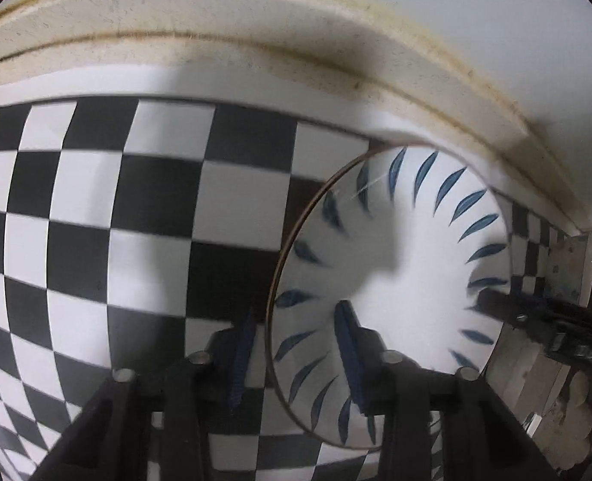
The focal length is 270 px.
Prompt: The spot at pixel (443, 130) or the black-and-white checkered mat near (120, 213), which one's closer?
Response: black-and-white checkered mat near (120, 213)

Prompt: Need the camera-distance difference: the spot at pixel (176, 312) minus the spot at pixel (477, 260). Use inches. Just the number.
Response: -1.3

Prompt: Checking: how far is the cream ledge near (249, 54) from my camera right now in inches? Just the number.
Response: 4.8

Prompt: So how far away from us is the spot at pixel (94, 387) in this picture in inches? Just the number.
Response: 4.0

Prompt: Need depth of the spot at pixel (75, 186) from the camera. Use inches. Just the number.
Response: 3.9

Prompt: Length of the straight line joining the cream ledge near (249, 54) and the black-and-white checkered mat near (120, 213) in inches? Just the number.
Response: 4.4

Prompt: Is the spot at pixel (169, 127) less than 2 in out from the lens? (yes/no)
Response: No.

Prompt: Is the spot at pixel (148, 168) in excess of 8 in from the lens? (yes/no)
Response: No.

